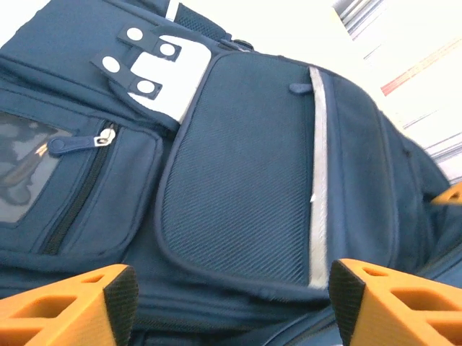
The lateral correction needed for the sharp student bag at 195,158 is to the left.
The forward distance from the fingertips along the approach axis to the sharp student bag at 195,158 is 112 mm.
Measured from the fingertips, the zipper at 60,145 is 178 mm away.
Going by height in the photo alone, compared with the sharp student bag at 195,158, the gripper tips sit lower.
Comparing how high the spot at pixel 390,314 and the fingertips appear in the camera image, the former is lower.
